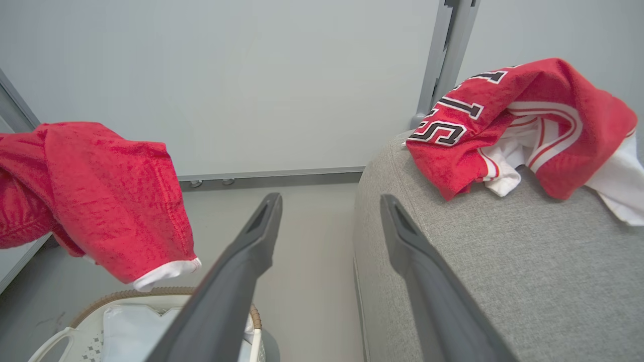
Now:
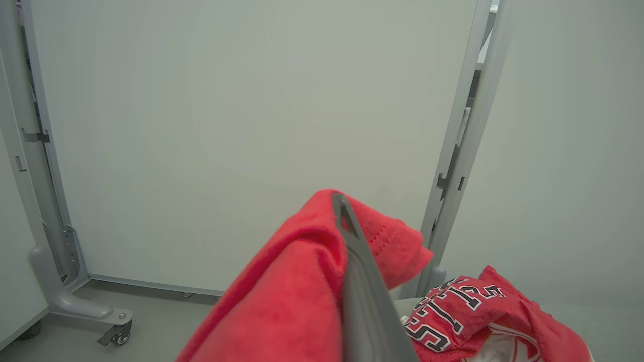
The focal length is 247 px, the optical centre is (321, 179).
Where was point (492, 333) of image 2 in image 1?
[515, 119]
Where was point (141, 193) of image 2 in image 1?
[99, 76]
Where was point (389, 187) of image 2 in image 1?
[387, 15]
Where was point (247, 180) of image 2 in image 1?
[212, 34]
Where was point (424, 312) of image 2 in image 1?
[435, 110]
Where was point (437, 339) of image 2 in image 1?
[451, 130]
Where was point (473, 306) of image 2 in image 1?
[496, 80]
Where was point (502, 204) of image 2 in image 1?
[522, 22]
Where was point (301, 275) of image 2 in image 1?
moved
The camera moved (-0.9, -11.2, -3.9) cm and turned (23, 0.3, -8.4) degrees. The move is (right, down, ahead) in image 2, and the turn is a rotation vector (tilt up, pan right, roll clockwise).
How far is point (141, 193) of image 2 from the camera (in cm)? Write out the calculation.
In image 1: (99, 76)
Lens distortion: too large to triangulate
Estimated depth ≈ 62.7 cm
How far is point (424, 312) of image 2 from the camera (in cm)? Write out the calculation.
In image 1: (435, 110)
Lens distortion: small
Corrected for the turn = (435, 110) rotated by (-23, -0.3, 8.4) degrees = (433, 228)
Shift in y = 228 − 312 = -84 px
Pixels from centre = 228 − 179 = 49 px
Depth = (focal length × move down − pixels from centre × move ahead) ÷ shift = (247 × (-11.2) − 49 × (-3.9)) ÷ (-84) = (-2766.4 − (-191.1)) ÷ (-84) = -2575.3 ÷ (-84) = 30.7 cm
